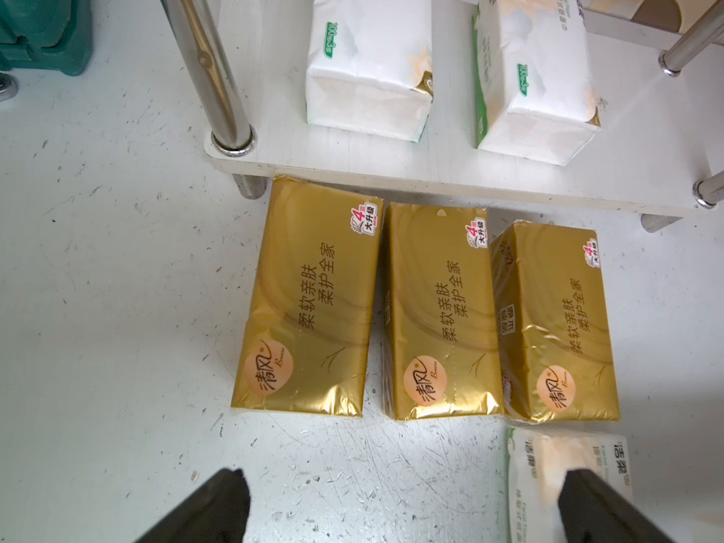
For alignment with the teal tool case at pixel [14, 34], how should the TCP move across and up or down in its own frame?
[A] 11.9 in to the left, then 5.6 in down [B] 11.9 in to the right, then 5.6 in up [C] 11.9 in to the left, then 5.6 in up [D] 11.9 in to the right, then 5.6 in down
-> [C]
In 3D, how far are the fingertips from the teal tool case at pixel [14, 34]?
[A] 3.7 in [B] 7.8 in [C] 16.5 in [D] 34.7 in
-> [C]
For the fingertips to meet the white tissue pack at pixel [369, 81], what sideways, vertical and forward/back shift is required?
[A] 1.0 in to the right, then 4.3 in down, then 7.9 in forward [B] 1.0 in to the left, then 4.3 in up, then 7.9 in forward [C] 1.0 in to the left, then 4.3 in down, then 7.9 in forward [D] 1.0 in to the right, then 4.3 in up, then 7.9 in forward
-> [B]
